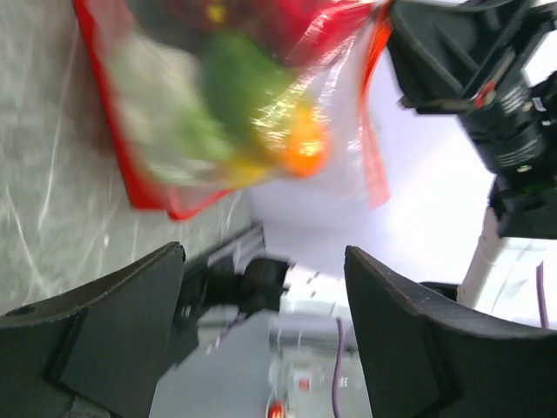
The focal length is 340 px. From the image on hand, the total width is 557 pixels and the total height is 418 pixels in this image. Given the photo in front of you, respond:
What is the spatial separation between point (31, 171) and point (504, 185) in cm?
45.8

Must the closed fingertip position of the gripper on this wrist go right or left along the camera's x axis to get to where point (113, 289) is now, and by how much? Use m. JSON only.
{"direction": "left", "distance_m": 0.038}

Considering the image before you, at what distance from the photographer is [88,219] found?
0.378 metres

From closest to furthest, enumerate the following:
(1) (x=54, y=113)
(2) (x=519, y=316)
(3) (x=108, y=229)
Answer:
1. (1) (x=54, y=113)
2. (3) (x=108, y=229)
3. (2) (x=519, y=316)

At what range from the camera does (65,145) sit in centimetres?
35.6

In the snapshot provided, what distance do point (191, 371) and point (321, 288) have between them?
0.833ft

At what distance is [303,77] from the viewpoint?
0.733 feet

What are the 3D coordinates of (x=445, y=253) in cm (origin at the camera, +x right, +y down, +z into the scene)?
(37.5, 9.5, 75.7)

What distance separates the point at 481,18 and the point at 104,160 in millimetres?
395

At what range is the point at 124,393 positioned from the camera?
0.308ft

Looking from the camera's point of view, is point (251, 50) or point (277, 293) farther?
point (277, 293)

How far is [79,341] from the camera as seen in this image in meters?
0.072

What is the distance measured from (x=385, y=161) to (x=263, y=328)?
0.493 metres

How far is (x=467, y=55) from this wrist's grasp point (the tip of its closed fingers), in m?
0.213

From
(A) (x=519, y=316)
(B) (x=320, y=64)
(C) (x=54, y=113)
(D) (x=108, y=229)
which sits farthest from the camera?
(A) (x=519, y=316)

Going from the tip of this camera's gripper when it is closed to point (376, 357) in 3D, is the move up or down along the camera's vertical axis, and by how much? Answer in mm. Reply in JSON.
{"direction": "down", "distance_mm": 27}

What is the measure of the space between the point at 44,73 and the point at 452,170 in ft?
2.325

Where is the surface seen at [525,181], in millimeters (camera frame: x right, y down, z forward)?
(229, -27, 311)

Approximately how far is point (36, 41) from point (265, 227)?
611 millimetres

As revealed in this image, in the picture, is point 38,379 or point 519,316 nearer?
point 38,379

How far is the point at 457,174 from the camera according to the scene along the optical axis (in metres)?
0.709

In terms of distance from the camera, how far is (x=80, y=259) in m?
0.365

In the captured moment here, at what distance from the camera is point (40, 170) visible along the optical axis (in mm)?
328

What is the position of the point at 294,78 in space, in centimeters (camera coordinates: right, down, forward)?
(1.1, -8.7, 22.3)

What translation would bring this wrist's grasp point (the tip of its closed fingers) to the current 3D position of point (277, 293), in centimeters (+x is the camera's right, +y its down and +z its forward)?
(0.6, 10.4, 35.5)

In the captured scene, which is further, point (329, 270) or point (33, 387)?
point (329, 270)

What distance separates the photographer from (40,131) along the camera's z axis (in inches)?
13.00
